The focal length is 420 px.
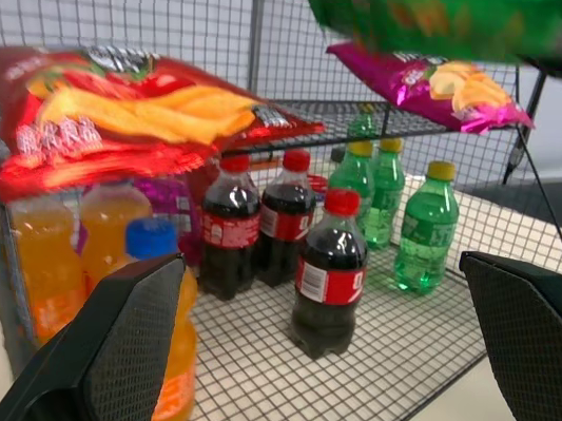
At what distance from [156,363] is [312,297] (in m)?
0.27

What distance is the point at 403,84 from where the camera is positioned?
404 mm

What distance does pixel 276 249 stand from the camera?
445 mm

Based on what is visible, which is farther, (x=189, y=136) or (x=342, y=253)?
(x=342, y=253)

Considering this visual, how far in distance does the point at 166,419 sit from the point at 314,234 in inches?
6.94

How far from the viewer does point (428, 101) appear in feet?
1.26

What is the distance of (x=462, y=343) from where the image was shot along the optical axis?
41.4 cm

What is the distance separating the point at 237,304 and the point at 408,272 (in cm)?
20.2

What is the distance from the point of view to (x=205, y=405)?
0.32m

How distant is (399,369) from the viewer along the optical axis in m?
0.37

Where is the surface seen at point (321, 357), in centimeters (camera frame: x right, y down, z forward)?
(3.8, 13.6, 37.8)

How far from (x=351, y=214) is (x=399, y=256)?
0.17m

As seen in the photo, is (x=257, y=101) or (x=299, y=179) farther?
(x=299, y=179)

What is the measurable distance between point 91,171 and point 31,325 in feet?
0.20

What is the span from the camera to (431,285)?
1.586 feet

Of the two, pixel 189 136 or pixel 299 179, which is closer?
pixel 189 136

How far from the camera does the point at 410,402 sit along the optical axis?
336mm

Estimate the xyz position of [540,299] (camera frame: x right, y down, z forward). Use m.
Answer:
(0.045, 0.015, 0.070)

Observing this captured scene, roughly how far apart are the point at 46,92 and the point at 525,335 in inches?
7.14

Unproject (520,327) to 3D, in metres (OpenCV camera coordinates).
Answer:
(0.045, 0.022, 0.076)

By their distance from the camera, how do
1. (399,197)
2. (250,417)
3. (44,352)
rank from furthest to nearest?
(399,197) > (250,417) > (44,352)

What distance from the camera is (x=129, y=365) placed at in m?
0.07

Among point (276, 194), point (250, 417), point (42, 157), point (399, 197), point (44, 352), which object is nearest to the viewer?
point (44, 352)
